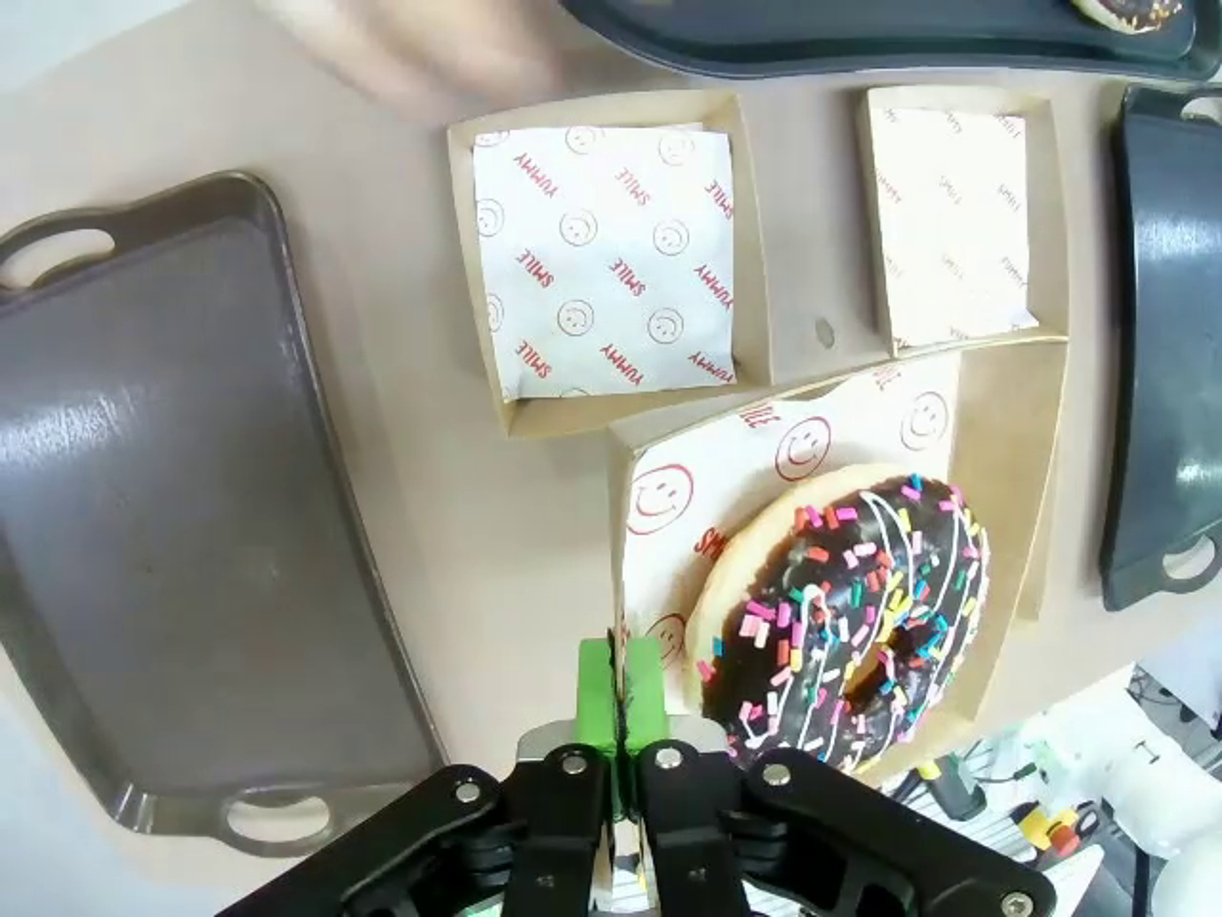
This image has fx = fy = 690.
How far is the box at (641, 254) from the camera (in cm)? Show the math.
Physical span ~ 14.1 cm
Edge pixels: (469, 283), (761, 235)
Span in the image = sqrt((761 - 469)**2 + (283 - 235)**2) = 296 px
Depth = focal length * physical span / span in the image = 690 * 14.1 / 296 = 32.9 cm
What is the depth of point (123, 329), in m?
0.292
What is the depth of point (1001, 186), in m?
0.334
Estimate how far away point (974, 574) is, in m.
0.168
